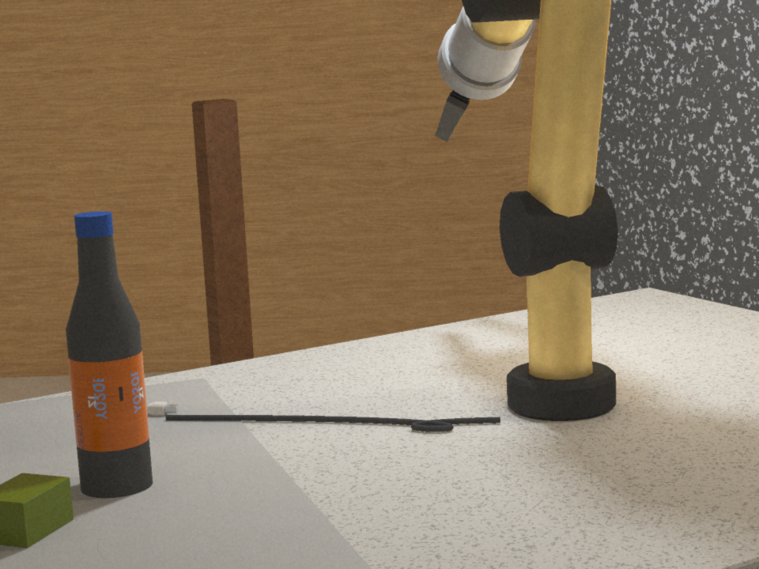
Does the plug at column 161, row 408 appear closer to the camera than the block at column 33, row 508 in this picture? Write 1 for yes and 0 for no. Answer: 0
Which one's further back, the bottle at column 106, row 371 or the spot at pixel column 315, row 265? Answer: The spot at pixel column 315, row 265.
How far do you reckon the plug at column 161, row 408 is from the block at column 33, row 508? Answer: About 33 cm.
